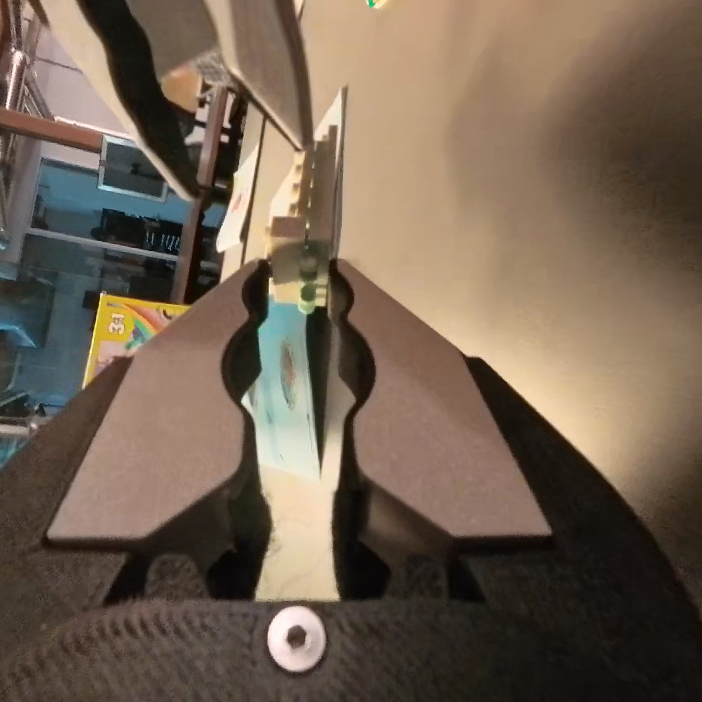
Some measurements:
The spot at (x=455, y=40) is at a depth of 19.0 cm.
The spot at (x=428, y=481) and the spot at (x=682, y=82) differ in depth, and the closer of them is the spot at (x=428, y=481).
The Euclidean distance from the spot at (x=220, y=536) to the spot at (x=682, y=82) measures 12.9 cm.
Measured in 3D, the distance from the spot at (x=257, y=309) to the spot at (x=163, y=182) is 226.9 cm.
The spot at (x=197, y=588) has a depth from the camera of 5.9 cm.
